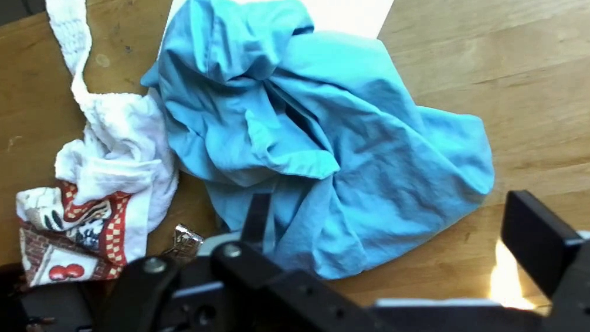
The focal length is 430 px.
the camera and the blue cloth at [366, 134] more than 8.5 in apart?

Yes

